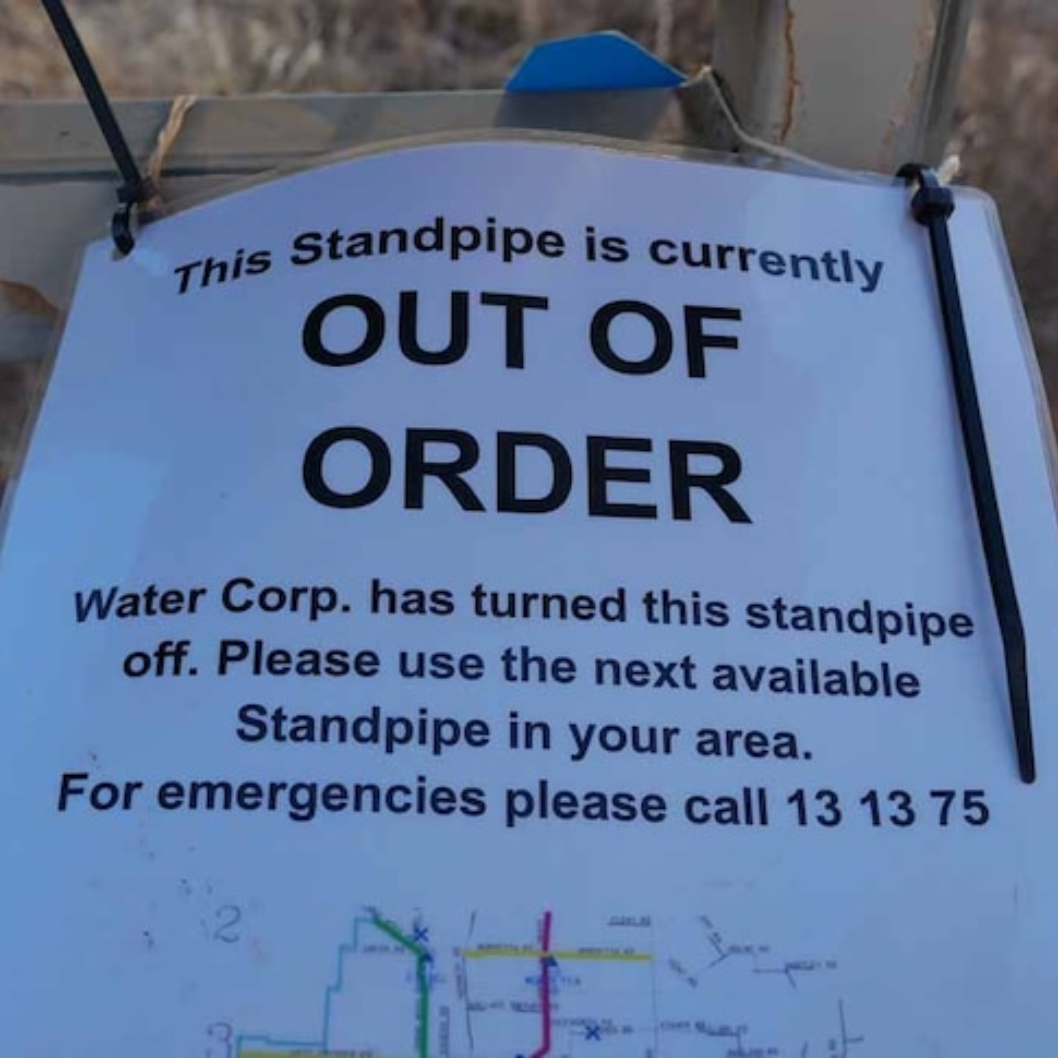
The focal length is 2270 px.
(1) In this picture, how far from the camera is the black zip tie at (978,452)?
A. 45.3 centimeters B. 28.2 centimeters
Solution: A
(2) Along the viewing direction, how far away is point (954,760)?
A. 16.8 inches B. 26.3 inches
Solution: A
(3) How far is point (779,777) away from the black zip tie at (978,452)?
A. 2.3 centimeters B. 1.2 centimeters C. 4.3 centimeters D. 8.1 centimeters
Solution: D
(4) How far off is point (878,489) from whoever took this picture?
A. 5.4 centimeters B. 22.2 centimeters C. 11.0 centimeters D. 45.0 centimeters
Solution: D
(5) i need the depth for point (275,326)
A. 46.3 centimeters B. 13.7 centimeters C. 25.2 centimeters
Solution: A
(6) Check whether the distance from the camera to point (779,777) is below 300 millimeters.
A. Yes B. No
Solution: B
